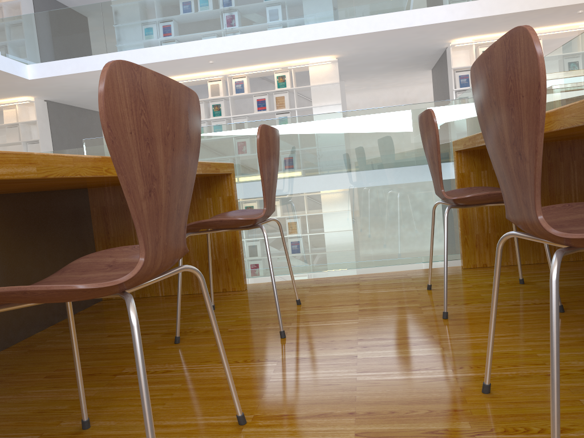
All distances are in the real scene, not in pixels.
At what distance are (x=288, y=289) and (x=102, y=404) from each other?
1175mm

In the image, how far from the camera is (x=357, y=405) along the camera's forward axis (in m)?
1.12

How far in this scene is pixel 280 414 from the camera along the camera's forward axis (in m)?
1.11

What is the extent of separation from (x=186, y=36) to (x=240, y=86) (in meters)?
1.32

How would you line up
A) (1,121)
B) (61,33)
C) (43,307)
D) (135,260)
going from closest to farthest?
(135,260) < (43,307) < (61,33) < (1,121)

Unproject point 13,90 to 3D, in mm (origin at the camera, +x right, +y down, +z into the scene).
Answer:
(-4501, -2073, 8187)

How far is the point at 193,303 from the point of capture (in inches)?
88.1

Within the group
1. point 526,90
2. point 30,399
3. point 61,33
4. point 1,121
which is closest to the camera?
point 526,90

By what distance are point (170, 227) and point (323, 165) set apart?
5.44 ft

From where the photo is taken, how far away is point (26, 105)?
9.05 m

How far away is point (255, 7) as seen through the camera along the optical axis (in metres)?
7.09

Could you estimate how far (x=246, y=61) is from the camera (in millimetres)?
7744

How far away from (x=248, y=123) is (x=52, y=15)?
6.58 meters

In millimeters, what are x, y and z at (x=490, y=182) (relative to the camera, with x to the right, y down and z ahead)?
(918, -170, 2342)

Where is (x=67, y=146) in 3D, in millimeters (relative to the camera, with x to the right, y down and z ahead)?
(-4314, -1398, 9721)

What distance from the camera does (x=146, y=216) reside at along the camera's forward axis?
763 millimetres

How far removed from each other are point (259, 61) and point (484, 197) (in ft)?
22.0

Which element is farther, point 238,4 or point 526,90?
point 238,4

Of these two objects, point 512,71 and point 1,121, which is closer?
point 512,71

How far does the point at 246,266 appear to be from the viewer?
252 cm

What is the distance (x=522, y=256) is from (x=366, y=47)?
19.4 feet

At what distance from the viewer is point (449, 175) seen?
242 centimetres

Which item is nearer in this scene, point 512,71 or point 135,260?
point 512,71
